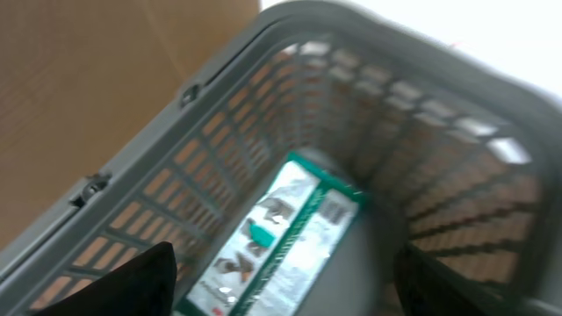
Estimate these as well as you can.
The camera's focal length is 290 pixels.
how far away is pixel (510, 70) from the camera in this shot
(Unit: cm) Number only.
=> 38.2
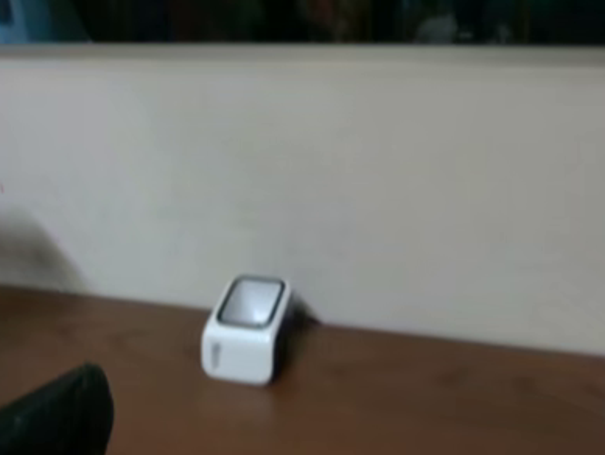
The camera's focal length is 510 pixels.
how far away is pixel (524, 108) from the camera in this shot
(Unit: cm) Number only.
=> 55.2
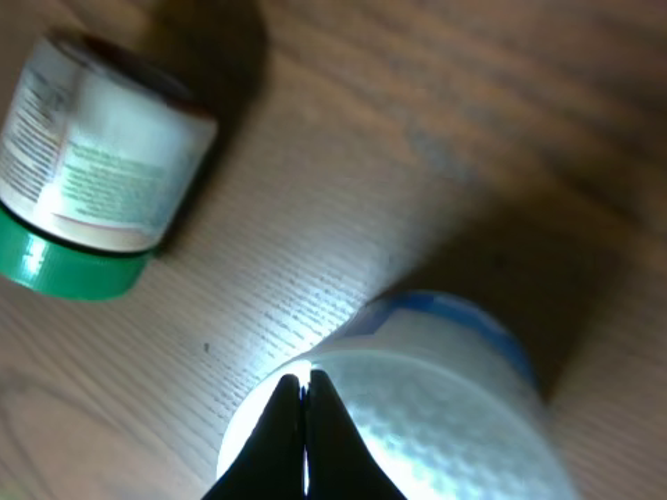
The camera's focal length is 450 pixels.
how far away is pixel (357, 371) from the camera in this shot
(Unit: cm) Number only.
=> 10.1
